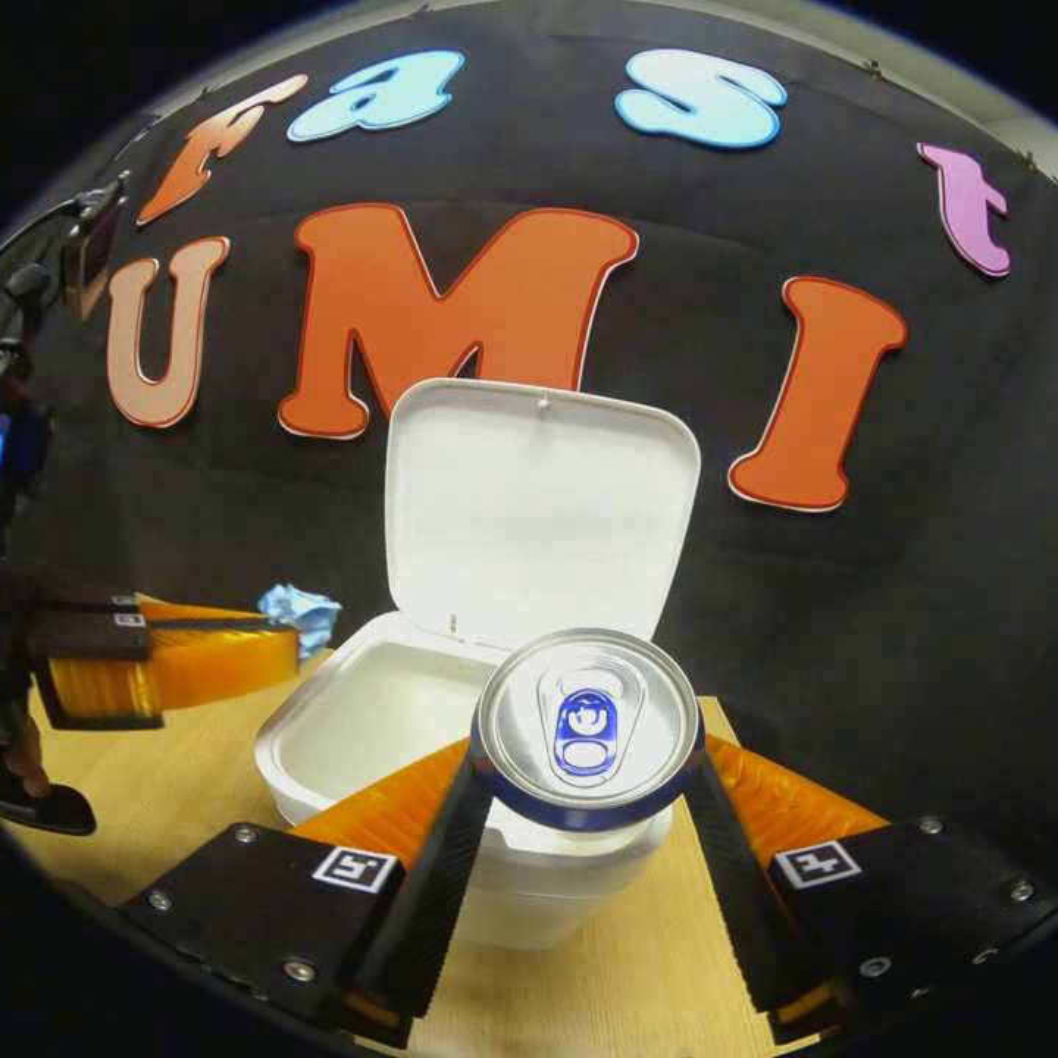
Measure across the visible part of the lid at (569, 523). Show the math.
Real size ≈ 19.0 cm
Opposite edges: (385, 499), (684, 539)
Size in pixels = √((684 - 385)² + (539 - 499)²) = 302 px
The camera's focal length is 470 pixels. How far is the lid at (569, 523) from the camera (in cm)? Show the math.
Distance from the camera = focal length · real size / size in pixels = 470 · 19.0 / 302 = 29.6 cm
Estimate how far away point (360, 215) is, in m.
0.325
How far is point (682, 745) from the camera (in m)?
0.107
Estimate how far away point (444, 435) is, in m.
0.267
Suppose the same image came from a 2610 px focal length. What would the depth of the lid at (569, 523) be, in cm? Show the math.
Distance from the camera = focal length · real size / size in pixels = 2610 · 19.0 / 302 = 164.2 cm
